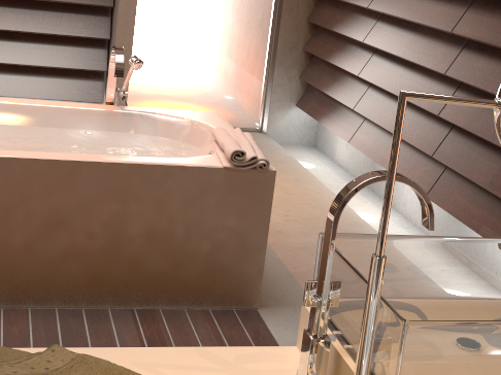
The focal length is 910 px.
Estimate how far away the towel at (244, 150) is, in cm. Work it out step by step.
Opposite edges: (214, 128), (268, 167)
Actual size ~ 23.5 cm
Apparent size = sqrt((268 - 214)**2 + (167 - 128)**2) = 67 px
Depth = focal length * actual size / apparent size = 910 * 23.5 / 67 = 319.2 cm
